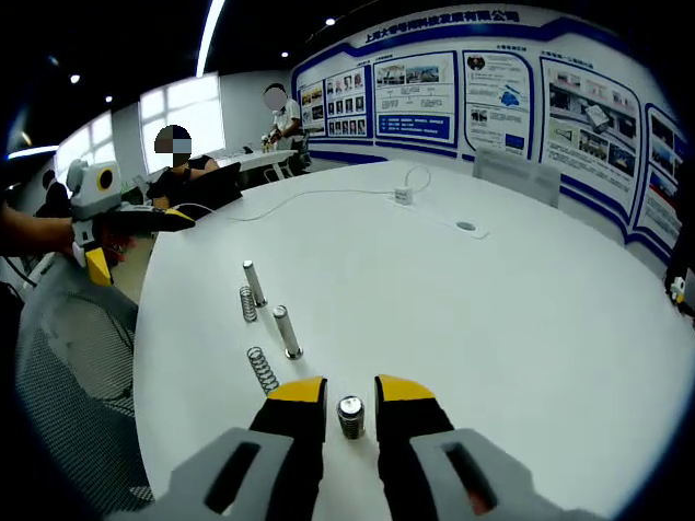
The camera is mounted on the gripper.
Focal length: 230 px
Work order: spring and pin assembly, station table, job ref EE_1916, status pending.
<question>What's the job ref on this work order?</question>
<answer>EE_1916</answer>
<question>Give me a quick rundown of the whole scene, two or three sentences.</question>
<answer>A wide-angle view looks across a large white table with small metal pins and coil springs on it, and a white cable running across the far part. Another gripper with yellow and black parts is at the left, and people are further back by bright windows. Blue and white display panels with text and pictures cover the wall behind the table.</answer>
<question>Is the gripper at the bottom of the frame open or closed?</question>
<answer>It's open, with a clear gap between the two fingers.</answer>
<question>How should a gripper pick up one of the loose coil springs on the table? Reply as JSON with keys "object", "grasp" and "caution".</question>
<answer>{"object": "loose coil spring", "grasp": "close the fingers across the coil's sides, near its middle", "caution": "use light force so the coil isn't crushed and doesn't slip or roll away"}</answer>
<question>Determine the distance from the spot at pixel (358,192) to the short upright metal pin seen at (350,416). Round it.</question>
<answer>I get 24 inches.</answer>
<question>I need to know which is nearer the camera, the short upright metal pin seen at (350,416) or the spot at pixel (536,241).</question>
<answer>The closer one is the short upright metal pin seen at (350,416).</answer>
